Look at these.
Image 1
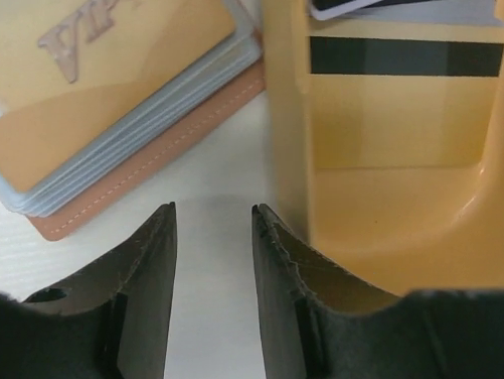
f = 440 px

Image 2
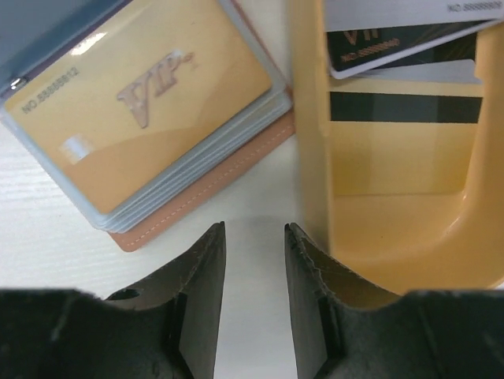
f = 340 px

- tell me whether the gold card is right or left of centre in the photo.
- left
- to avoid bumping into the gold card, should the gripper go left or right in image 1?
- right
